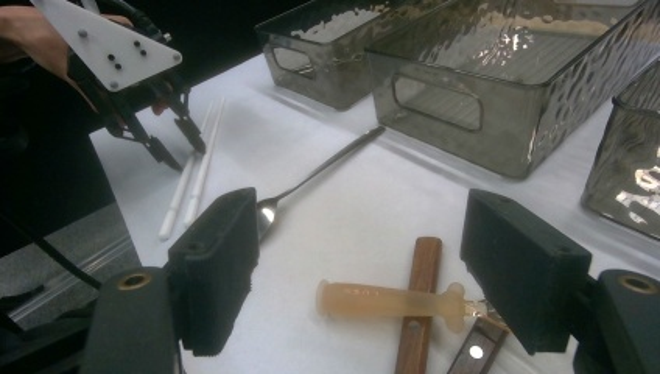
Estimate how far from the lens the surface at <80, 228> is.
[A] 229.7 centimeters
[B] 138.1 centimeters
[B] 138.1 centimeters
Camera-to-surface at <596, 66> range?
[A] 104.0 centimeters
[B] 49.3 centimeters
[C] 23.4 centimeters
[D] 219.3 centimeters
[C] 23.4 centimeters
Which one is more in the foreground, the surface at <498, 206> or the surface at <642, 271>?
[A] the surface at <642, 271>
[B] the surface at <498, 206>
[B] the surface at <498, 206>
